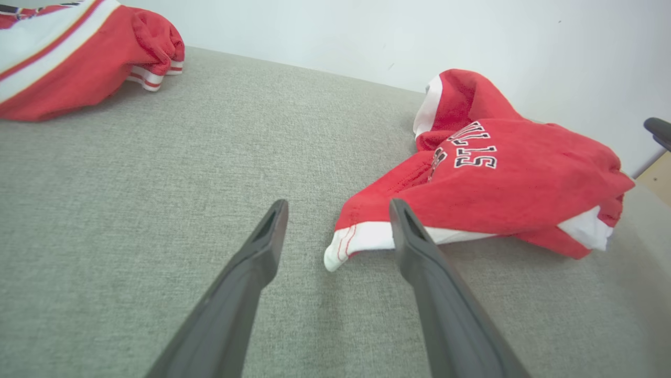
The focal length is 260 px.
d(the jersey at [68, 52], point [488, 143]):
28.5 centimeters
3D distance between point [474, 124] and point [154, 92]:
26.3 centimeters
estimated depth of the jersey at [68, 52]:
16.2 centimeters
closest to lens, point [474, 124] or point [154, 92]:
Point [474, 124]
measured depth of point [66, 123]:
17.1 centimeters
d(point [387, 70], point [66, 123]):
57.0 centimeters
